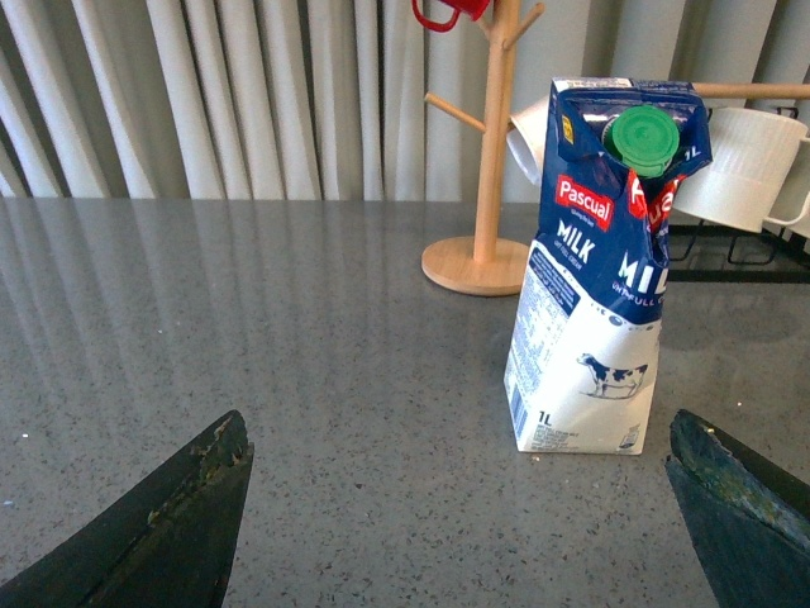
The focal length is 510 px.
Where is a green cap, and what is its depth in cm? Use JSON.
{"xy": [642, 138], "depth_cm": 22.4}
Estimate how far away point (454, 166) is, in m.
0.71
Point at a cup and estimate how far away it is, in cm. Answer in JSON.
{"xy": [754, 145], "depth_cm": 43.4}
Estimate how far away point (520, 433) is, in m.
0.30
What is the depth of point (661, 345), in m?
0.41
